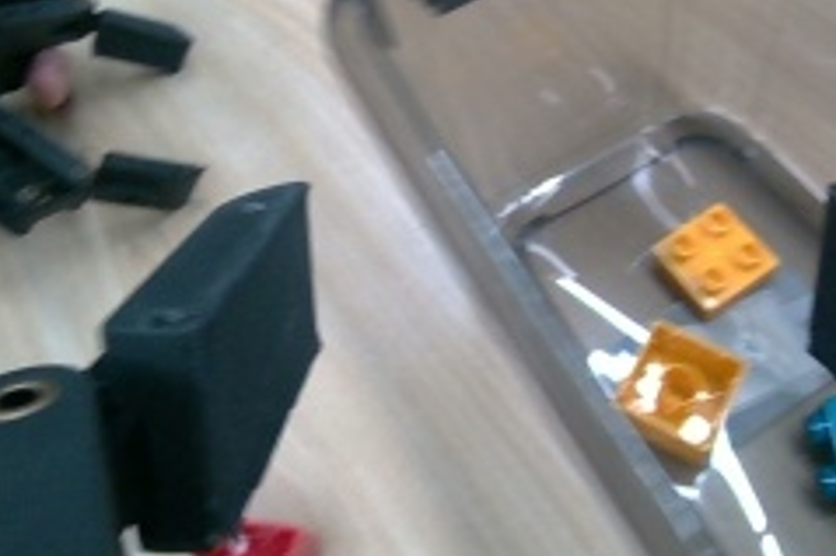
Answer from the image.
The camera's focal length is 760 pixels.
- Does the orange hollow plastic brick at (718,260) fit in 2cm of space side to side?
- No
- Need depth of the orange hollow plastic brick at (718,260) from the camera. (in cm) Round it.
- 27cm
